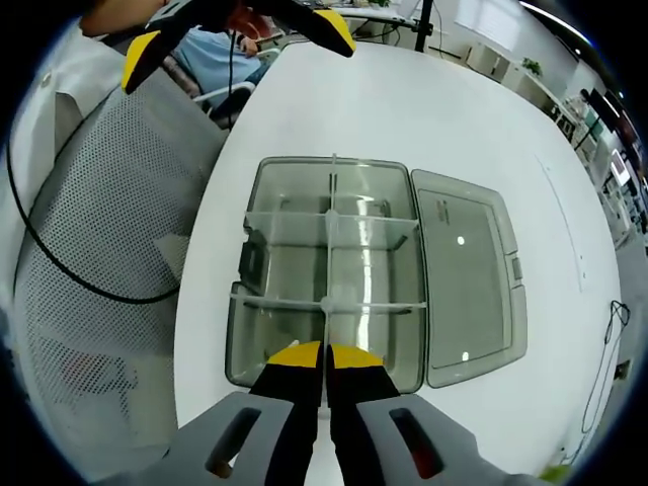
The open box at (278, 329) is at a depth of 5.9 inches.
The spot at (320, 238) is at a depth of 6.3 inches.
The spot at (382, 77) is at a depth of 11.7 inches.
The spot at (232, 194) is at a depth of 7.7 inches.
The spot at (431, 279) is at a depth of 5.4 inches.
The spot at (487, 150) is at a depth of 9.1 inches.
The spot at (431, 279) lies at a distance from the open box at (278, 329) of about 4.6 inches.
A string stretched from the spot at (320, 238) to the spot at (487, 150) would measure 11.7 inches.
